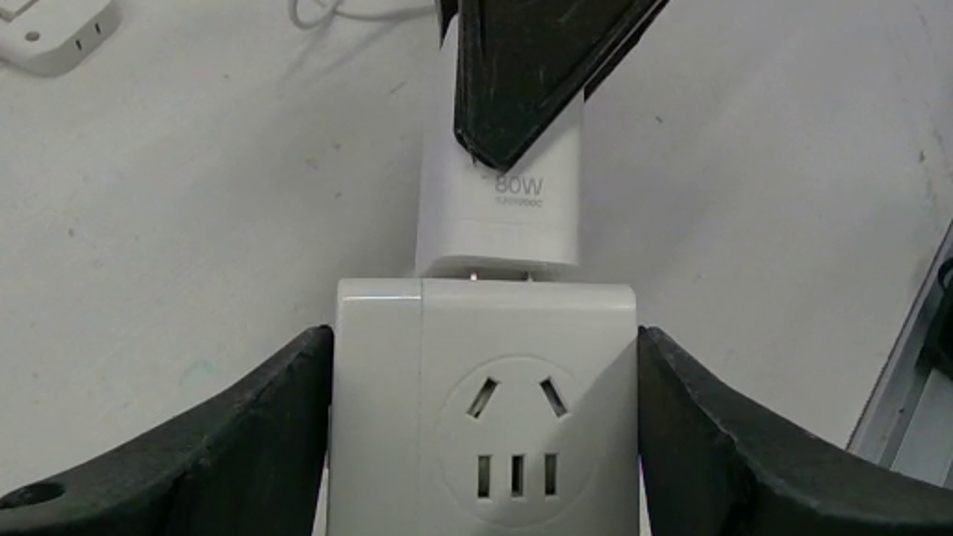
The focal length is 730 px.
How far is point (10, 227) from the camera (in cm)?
28.6
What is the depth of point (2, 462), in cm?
24.5
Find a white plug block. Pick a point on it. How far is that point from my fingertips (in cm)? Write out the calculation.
Where the fingertips would meet: at (489, 344), depth ≈ 14.8 cm
White plug block: at (482, 455), depth ≈ 12.9 cm
Forward = object depth - fingertip depth = 12.9 - 14.8 = -1.9 cm
Right of the fingertips ≈ 0.0 cm
Down from the fingertips ≈ 1.7 cm
Distance = √(forward² + right² + down²) = √((-1.9)² + 0.0² + 1.7²) = 2.5 cm
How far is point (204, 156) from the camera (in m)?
0.323
